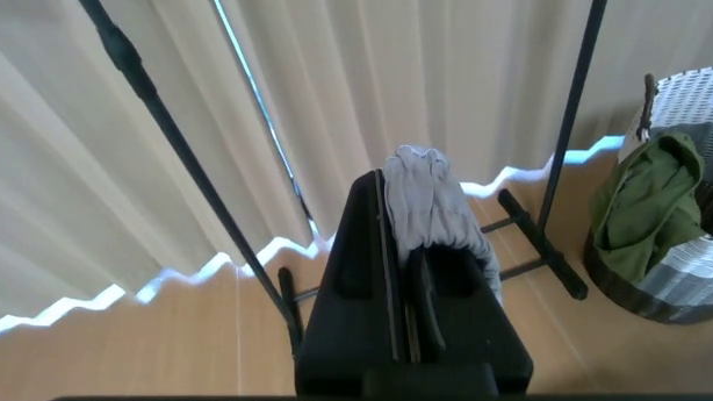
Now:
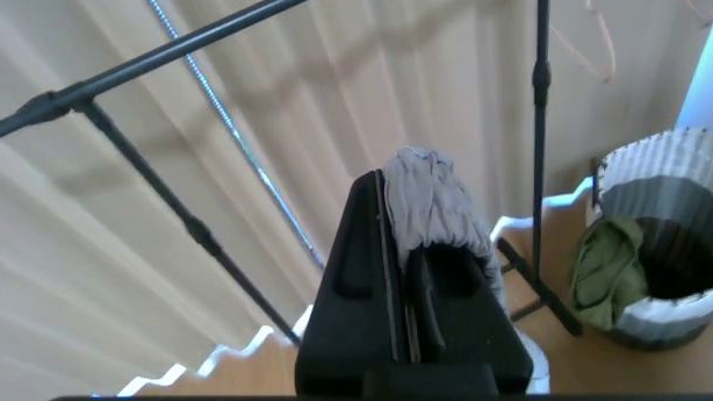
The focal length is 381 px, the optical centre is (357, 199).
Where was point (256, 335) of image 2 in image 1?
[210, 260]
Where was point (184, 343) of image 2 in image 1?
[126, 261]
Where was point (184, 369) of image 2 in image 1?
[122, 292]
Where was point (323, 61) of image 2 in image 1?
out of view
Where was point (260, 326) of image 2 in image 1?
[217, 251]
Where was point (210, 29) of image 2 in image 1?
out of view
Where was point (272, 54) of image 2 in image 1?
out of view
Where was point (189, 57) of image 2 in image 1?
out of view
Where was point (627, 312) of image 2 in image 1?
[668, 257]
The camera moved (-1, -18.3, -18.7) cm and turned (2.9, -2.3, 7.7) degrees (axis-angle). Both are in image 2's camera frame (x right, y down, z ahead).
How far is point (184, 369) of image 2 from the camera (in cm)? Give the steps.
In image 1: (122, 292)
Lens distortion: small
With the camera's turn undone = (122, 292) rotated by (-2.9, 2.3, -7.7) degrees = (155, 340)
Shift in x = 155 − 184 = -29 px
Pixels from centre = 155 − 357 = -202 px
Depth = (focal length × move right − pixels from centre × move ahead) / shift = (381 × (-1) − (-202) × (-18.7)) / (-29) = (-381 − 3777.4) / (-29) = -4158.4 / (-29) = 143.4 cm
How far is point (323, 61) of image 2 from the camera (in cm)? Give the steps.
In image 1: out of view, so can't triangulate
Depth ≈ 85.3 cm
